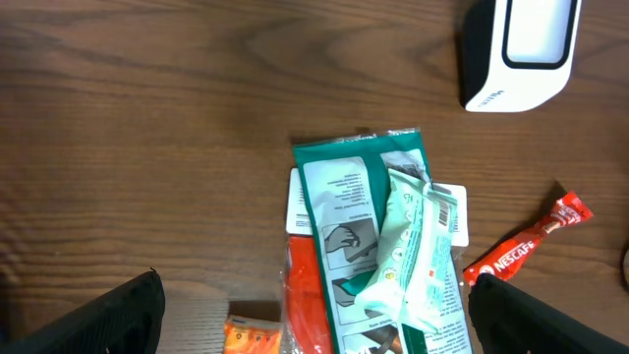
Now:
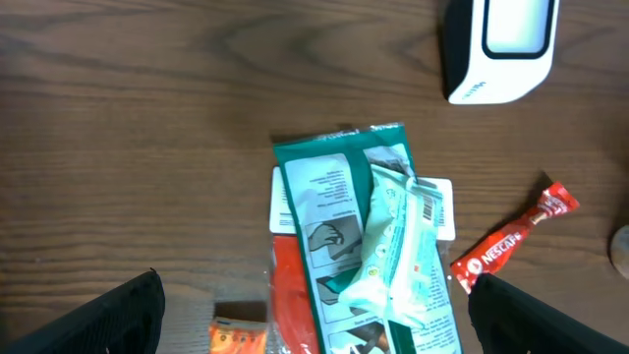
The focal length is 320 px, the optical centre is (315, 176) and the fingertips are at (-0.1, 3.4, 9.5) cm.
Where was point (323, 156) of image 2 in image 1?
[341, 159]
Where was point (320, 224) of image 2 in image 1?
[337, 226]
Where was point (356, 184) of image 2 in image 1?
[373, 187]
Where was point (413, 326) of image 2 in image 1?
[426, 331]
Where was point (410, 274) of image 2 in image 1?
[425, 279]
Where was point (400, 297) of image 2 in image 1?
[415, 301]
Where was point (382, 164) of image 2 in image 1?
[399, 169]
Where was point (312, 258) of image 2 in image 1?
[328, 259]
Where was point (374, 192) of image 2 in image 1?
[391, 196]
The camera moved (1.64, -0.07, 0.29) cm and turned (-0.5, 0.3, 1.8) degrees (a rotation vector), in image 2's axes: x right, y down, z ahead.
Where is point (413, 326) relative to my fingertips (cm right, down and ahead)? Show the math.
In image 1: (426, 331)
Lens distortion: small, but there's too little parallax to triangulate reliably
Depth by eye ≈ 30.1 cm
Right of the camera ≈ 9.3 cm
Down from the camera ≈ 14.3 cm
Offset = (right, down, depth) − fingertips = (9.3, 14.3, 30.1) − (-0.1, 3.4, 9.5) = (9.4, 10.9, 20.6) cm
Would closing now pinch that exact spot? no
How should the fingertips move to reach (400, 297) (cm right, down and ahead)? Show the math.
In image 1: (415, 301)
Lens distortion: small
Corrected for the turn = (415, 301) rotated by (0.5, -0.3, -1.8) degrees = (417, 294)
Shift in x = 417 − 400 = 17 px
Pixels from centre = 417 − 315 = 102 px
Depth = (focal length × move right − pixels from centre × move ahead) / shift = (320 × 1.64 − 102 × 0.29) / 17 = (524.8 − 29.58) / 17 = 495.22 / 17 = 29.1 cm
Right of the camera = (x − centre x) × depth / focal length = (400 − 315) × 29.1 / 320 = 7.7 cm
Down from the camera = (y − centre y) × depth / focal length = (297 − 176) × 29.1 / 320 = 11.0 cm
Offset = (right, down, depth) − fingertips = (7.7, 11.0, 29.1) − (-0.1, 3.4, 9.5) = (7.8, 7.6, 19.6) cm
Would closing now pinch that exact spot? no
